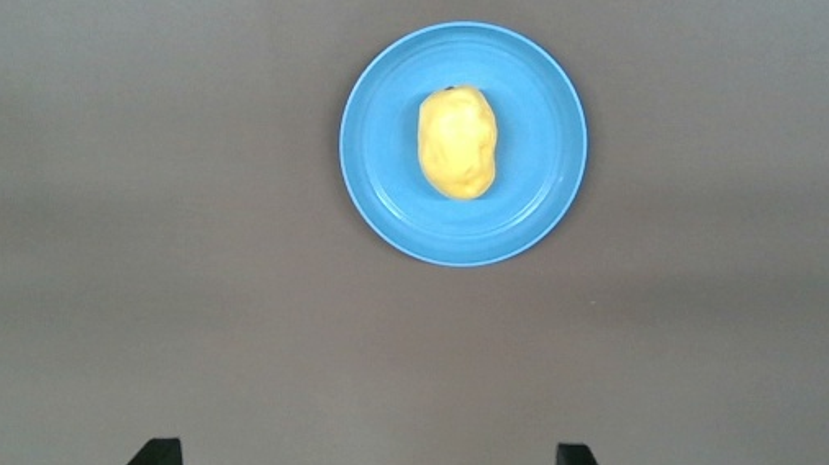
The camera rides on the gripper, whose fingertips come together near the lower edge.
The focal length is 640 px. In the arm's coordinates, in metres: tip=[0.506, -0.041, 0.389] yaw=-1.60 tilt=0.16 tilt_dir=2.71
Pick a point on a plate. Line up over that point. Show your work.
Plate: pixel (541, 128)
Spot straight below the gripper: (427, 181)
Gap right in the image: about 0.093 m
Gap up in the image: about 0.039 m
Image right, in the arm's axes = (cos(yaw), sin(yaw)) = (cos(-1.60), sin(-1.60)) = (-0.029, -1.000)
Image up, in the arm's axes = (-sin(yaw), cos(yaw)) = (1.000, -0.029)
Move = gap right * image right + gap up * image up = 0.093 * (-0.029, -1.000) + 0.039 * (1.000, -0.029) = (0.036, -0.094) m
Target = tip + move = (0.506, -0.041) + (0.036, -0.094) = (0.542, -0.135) m
Length of the move = sqrt(0.036^2 + (-0.094)^2) = 0.101 m
Lined up already (within 0.02 m)? 0.101 >= 0.02, so no
